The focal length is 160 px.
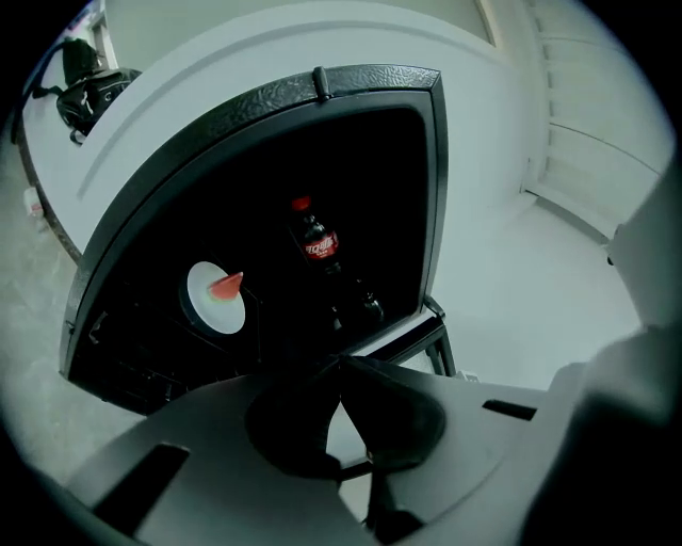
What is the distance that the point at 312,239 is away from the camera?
245 millimetres

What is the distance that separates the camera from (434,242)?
20.1 centimetres

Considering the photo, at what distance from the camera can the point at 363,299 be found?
0.324 metres

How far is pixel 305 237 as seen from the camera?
0.801 feet

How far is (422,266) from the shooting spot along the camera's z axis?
21.9 cm

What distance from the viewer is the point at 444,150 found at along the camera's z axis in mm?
128

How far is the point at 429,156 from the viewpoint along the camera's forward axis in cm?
12.8

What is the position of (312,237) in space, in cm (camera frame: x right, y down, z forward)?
(-4.6, -5.7, 24.4)

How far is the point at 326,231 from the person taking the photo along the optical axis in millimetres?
248

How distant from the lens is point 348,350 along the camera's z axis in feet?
0.993
